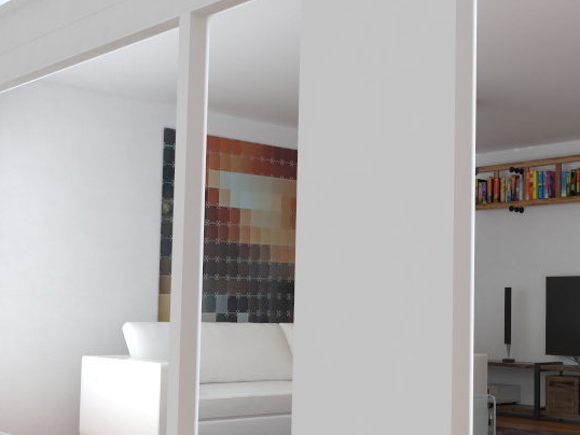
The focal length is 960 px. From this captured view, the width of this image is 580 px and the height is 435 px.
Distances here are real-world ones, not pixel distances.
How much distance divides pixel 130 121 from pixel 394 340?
14.9 feet

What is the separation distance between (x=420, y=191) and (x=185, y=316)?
4.87 feet

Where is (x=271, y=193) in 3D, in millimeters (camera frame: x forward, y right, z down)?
(8144, -157, -204)

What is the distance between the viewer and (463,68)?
313cm

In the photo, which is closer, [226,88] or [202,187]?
[202,187]

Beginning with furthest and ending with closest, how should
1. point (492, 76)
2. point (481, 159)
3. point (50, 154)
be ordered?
point (481, 159)
point (50, 154)
point (492, 76)

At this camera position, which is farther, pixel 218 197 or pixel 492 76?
pixel 218 197

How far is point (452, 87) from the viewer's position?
10.2 ft

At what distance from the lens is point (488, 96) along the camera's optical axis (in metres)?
6.90

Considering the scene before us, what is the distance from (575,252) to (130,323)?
413 centimetres

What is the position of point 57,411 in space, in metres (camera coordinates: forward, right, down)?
(6.82, -1.63, 1.37)

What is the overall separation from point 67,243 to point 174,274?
2.86 meters

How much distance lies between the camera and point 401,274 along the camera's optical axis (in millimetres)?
3218

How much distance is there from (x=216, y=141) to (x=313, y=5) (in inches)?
164

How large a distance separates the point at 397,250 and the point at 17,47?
11.8 feet

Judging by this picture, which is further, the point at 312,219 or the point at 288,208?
the point at 288,208

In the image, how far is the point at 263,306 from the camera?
802 centimetres

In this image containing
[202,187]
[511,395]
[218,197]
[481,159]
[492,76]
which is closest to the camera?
[202,187]

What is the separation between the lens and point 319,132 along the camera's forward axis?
11.8 ft

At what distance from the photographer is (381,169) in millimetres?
3336

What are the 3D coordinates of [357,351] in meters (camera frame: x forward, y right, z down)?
(3.35, 0.24, 0.47)

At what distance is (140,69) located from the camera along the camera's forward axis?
21.2 feet

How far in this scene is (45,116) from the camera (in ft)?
22.6
